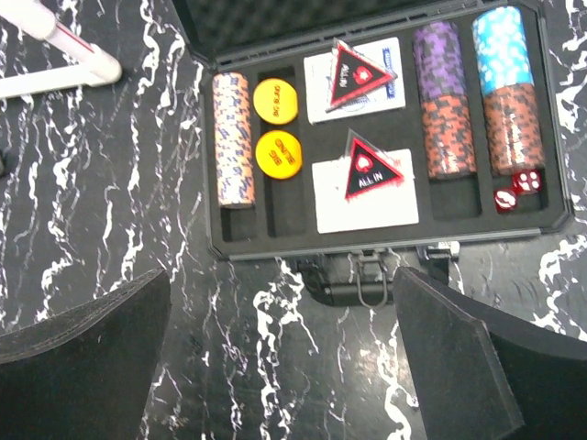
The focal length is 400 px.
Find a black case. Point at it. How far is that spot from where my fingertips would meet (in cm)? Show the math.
Where the fingertips would meet: pixel (282, 275), depth ≈ 14.9 cm
Black case: pixel (253, 37), depth ≈ 41.8 cm
Forward = object depth − fingertip depth = 41.8 − 14.9 = 26.9 cm
Right of the fingertips ≈ -3.4 cm
Down from the fingertips ≈ -21.6 cm
Total distance = √(forward² + right² + down²) = √(26.9² + (-3.4)² + (-21.6)²) = 34.7 cm
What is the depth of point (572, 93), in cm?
37.0
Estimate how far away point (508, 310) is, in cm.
37.3
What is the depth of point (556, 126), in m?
0.326
